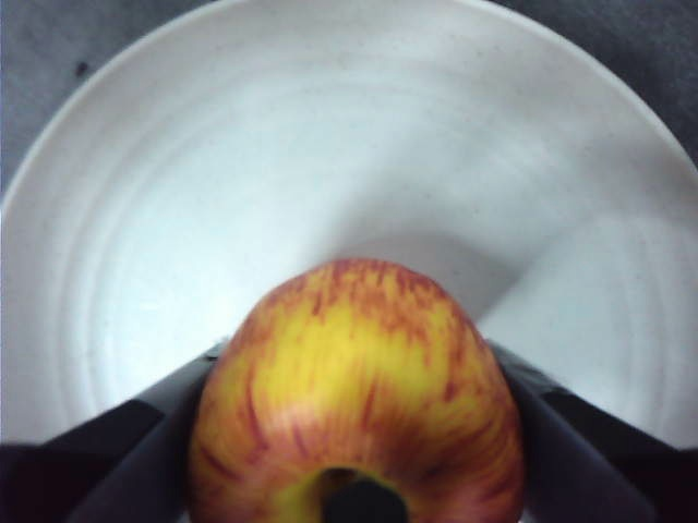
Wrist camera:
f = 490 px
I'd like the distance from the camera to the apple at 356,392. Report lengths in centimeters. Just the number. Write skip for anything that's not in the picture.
8.1

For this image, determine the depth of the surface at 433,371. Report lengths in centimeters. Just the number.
8.5

